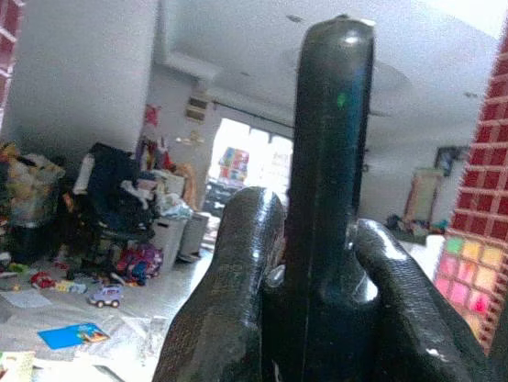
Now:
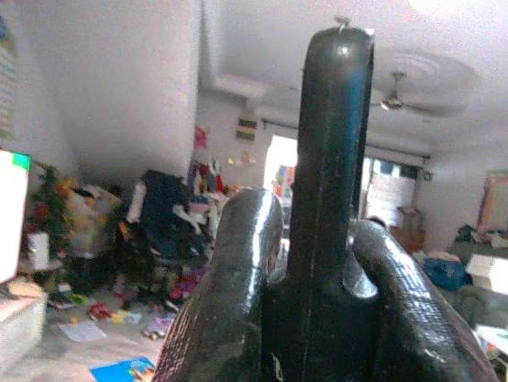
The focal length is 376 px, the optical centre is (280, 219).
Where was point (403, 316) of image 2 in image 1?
on the gripper
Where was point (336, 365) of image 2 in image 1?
on the gripper
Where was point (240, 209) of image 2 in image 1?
on the gripper
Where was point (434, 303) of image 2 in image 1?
on the gripper
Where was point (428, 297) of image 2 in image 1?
on the gripper
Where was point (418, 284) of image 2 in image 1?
on the gripper
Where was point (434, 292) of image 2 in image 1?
on the gripper
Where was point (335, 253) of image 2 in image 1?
on the gripper
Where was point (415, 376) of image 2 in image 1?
on the gripper
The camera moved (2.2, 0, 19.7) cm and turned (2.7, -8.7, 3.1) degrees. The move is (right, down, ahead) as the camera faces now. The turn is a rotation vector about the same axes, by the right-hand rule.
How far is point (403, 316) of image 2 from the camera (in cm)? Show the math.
In image 1: it moves with the camera, so can't triangulate
Depth ≈ 6.2 cm
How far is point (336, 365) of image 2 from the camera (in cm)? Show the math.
In image 1: it moves with the camera, so can't triangulate
Depth ≈ 6.6 cm
